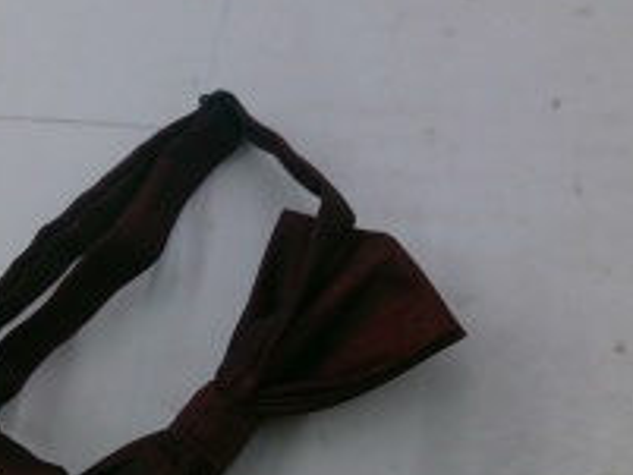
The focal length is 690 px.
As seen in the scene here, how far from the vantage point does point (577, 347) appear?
6.77 inches

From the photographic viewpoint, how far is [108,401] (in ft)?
0.58

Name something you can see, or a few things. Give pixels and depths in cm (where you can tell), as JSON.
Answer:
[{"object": "white foam sheet", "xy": [552, 36], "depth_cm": 20.7}, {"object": "bow tie", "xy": [272, 347]}]

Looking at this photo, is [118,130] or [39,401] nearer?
[39,401]

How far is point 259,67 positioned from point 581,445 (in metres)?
0.14

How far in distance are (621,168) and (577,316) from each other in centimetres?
4.3

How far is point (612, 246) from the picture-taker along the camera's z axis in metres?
0.18

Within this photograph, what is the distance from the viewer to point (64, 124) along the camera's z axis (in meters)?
0.21

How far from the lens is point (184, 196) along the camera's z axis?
0.640 ft

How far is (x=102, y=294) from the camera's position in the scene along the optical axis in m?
0.18

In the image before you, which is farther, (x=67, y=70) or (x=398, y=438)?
(x=67, y=70)

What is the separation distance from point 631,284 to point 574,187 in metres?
0.03

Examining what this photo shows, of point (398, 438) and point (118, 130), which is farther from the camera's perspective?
point (118, 130)

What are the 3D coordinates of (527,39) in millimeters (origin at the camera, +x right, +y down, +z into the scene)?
(61, -58, 207)

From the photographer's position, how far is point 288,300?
16.5 centimetres

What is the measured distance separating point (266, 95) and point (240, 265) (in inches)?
2.18

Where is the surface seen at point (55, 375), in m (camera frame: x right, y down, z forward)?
(-0.072, 0.038, 0.180)

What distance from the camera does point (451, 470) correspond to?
0.16 m
